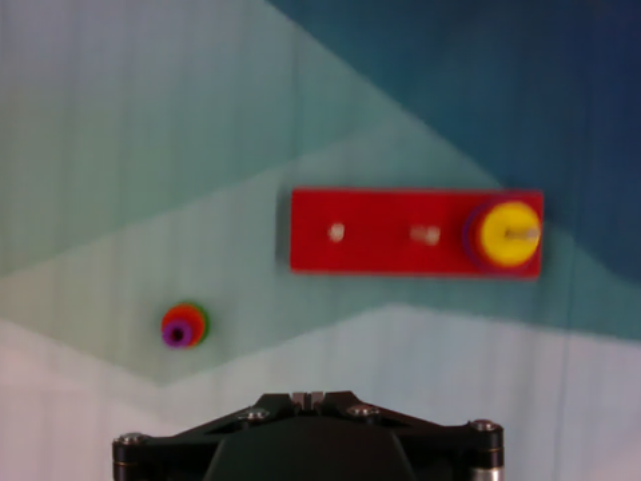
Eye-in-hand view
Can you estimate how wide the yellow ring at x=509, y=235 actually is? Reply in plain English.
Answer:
1.6 inches or so.
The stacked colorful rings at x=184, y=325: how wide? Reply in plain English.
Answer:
My estimate is 1.2 inches.
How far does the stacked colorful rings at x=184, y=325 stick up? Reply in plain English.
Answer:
I'd say 1.0 inches.
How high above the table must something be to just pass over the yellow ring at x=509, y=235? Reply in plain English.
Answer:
Its top is 1.5 inches up.
